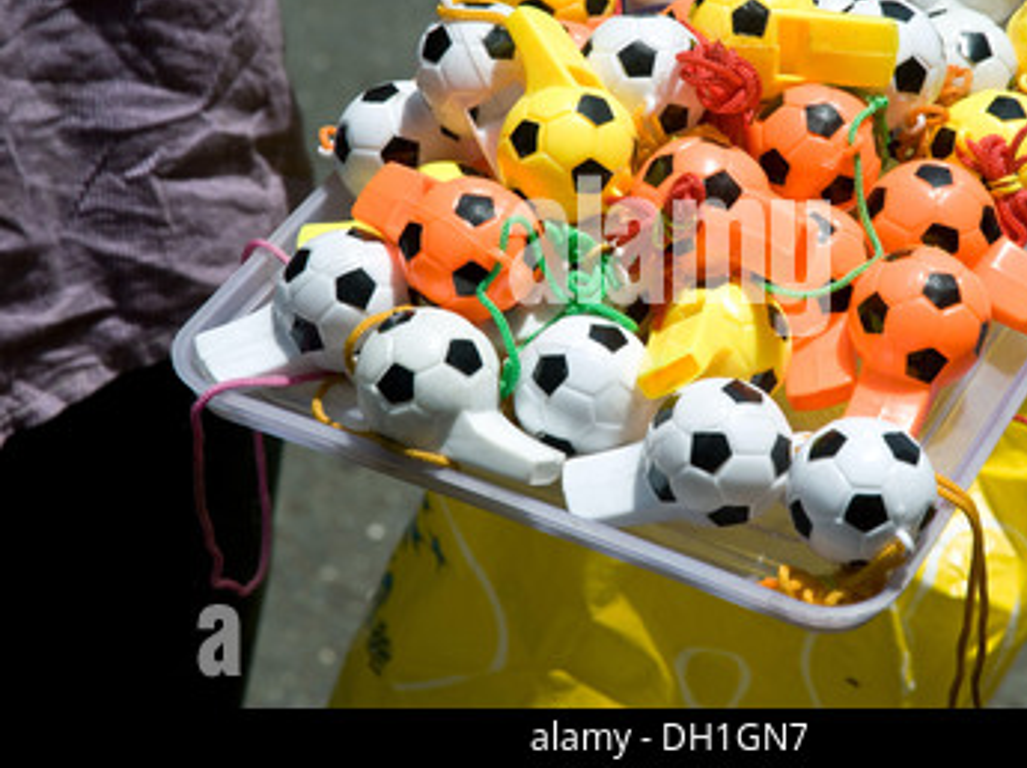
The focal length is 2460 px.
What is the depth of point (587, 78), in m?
0.78
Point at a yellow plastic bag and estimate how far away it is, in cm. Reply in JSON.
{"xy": [906, 653], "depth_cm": 86.5}
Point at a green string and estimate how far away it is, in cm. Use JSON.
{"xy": [602, 272], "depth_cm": 77.1}
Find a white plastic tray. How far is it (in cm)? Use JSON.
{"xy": [951, 427], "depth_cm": 76.9}
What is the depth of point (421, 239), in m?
0.76
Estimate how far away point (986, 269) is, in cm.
77.8
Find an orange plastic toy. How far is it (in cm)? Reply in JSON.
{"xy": [924, 299], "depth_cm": 74.6}
